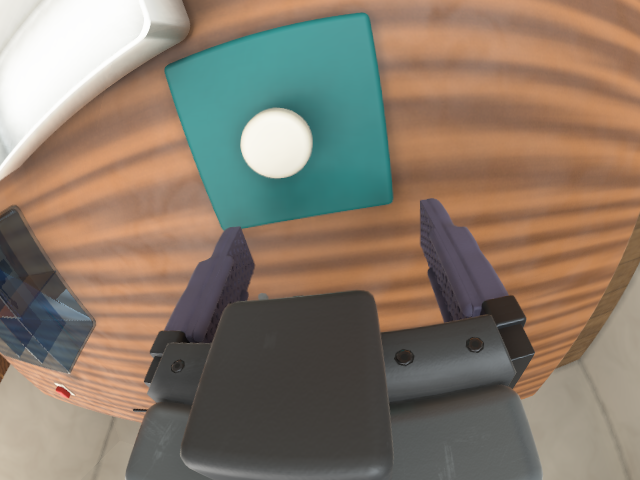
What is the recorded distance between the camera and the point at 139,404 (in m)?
0.447

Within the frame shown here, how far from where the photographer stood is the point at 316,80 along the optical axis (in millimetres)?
143

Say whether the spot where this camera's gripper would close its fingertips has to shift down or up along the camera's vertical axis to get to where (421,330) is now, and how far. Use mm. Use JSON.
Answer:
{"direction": "down", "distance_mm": 26}

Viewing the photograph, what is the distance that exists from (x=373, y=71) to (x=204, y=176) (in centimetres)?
11.9

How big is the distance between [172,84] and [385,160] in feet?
0.442

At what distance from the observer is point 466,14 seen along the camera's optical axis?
0.397 feet

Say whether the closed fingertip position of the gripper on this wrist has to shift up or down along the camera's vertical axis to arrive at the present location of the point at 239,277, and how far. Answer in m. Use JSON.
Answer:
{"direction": "down", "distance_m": 0.022}

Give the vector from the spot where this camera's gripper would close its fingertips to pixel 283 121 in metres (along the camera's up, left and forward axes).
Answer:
(0.052, 0.023, -0.028)

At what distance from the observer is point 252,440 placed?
1.33 inches

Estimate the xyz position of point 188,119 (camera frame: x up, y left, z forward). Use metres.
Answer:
(0.071, 0.078, 0.154)

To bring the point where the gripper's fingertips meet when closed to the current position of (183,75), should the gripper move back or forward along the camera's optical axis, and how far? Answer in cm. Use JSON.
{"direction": "back", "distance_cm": 2.0}

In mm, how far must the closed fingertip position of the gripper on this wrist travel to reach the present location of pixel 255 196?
60

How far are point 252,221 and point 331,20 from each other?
0.439ft

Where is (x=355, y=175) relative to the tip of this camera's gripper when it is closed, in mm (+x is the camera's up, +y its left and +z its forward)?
(36, -15, 18)

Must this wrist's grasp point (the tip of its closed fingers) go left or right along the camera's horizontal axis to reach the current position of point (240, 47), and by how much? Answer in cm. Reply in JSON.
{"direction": "left", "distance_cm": 4.9}

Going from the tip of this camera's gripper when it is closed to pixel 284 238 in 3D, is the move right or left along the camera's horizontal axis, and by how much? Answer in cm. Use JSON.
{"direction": "left", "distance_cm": 3.2}

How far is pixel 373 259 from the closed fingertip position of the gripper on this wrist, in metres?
0.076

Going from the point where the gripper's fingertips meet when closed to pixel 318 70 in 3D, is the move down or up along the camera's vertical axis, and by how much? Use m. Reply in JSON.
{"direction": "up", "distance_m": 0.087}

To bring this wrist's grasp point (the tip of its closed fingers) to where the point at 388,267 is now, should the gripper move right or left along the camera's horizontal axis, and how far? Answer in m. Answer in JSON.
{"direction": "right", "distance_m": 0.048}

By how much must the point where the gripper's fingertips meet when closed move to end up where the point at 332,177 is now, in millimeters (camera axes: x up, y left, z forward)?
(35, -1, 19)
